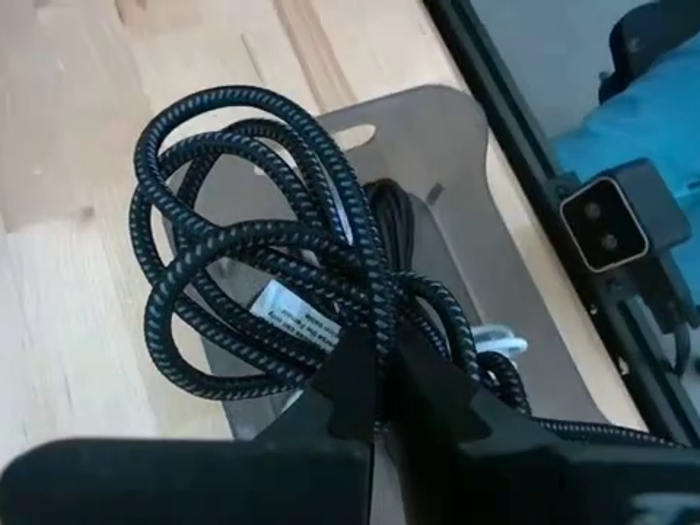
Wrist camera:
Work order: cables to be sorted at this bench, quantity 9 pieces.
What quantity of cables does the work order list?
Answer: 9 pieces
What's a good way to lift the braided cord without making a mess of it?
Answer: Grip several of its loops together and lift slowly, so it doesn't tangle or snag on the things around it.
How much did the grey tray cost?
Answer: I can't tell what the tray cost, because the photo doesn't show a price for it.
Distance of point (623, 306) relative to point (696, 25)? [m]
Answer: Approximately 0.639 m.
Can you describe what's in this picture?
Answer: A black gripper is over a looped, dark braided cord and a grey tray on a light wooden surface, with a black frame and something blue off to the right.
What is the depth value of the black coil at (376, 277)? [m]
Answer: Approximately 0.100 m.
